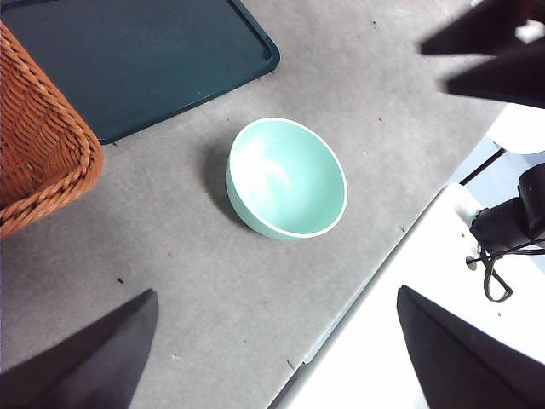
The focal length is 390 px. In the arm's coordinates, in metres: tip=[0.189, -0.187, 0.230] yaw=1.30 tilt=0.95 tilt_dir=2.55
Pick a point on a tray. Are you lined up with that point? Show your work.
Tray: pixel (136, 60)
Where the gripper would land, going straight down: (167, 375)
Gap right in the image ≈ -0.073 m
Gap up in the image ≈ 0.283 m
Image right, in the arm's axes = (cos(yaw), sin(yaw)) = (cos(1.30), sin(1.30)) = (0.267, 0.964)
Image up, in the arm's axes = (-sin(yaw), cos(yaw)) = (-0.964, 0.267)
Move = gap right · image right + gap up · image up = -0.073 · (0.267, 0.964) + 0.283 · (-0.964, 0.267) = (-0.292, 0.005) m
Goal = tip + move = (0.189, -0.187) + (-0.292, 0.005) = (-0.103, -0.182) m
Distance to move = √((-0.292)² + 0.005²) = 0.292 m
Lined up (within 0.02 m)? 0.292 ≥ 0.02, so no
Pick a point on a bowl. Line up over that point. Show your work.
Bowl: pixel (287, 177)
Where the gripper would land, going straight down: (167, 375)
Gap right in the image ≈ 0.098 m
Gap up in the image ≈ 0.200 m
Image right, in the arm's axes = (cos(yaw), sin(yaw)) = (cos(1.30), sin(1.30)) = (0.267, 0.964)
Image up, in the arm's axes = (-sin(yaw), cos(yaw)) = (-0.964, 0.267)
Move = gap right · image right + gap up · image up = 0.098 · (0.267, 0.964) + 0.200 · (-0.964, 0.267) = (-0.167, 0.148) m
Goal = tip + move = (0.189, -0.187) + (-0.167, 0.148) = (0.022, -0.039) m
Distance to move = √((-0.167)² + 0.148²) = 0.223 m
Lined up before the move (within 0.02 m)? 0.223 ≥ 0.02, so no
